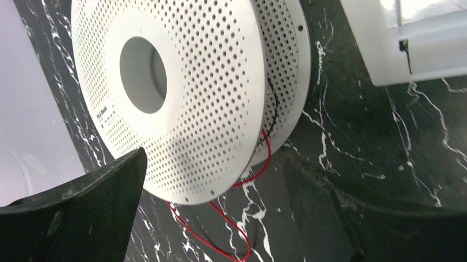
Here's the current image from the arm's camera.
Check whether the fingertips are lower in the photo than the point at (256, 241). no
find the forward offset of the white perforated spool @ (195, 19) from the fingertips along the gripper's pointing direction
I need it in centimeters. 4.6
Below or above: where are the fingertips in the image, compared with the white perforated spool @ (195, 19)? below
